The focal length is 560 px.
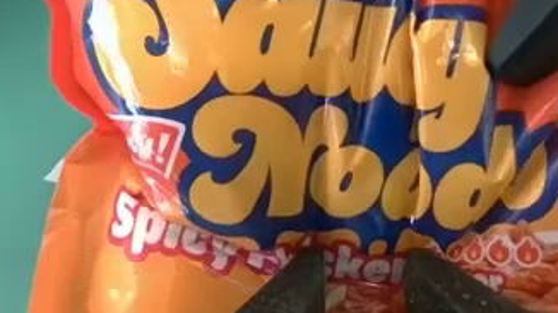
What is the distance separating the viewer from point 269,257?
3.84 inches

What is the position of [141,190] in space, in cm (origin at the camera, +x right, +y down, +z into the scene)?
(-2.4, 0.6, 10.1)

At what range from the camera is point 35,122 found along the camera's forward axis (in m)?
0.165

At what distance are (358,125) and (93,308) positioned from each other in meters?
0.058

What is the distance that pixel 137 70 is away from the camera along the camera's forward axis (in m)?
0.088

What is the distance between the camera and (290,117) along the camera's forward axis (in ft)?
0.296

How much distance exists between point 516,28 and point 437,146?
0.022 m

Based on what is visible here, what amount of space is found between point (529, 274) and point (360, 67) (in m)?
0.047

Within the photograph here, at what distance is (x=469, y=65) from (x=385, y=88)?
0.014m

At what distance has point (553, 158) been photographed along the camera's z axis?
9.1 cm

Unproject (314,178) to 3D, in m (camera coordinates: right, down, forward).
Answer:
(0.006, 0.004, 0.094)

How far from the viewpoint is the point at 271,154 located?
9.2 cm

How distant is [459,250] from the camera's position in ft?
0.318

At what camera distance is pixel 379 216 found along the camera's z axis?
0.096 meters

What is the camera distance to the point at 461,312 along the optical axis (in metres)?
0.076

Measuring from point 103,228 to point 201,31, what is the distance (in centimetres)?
4.4

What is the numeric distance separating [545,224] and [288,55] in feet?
0.173

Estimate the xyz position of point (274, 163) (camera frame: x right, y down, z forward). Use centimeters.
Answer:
(-0.1, 0.1, 9.2)
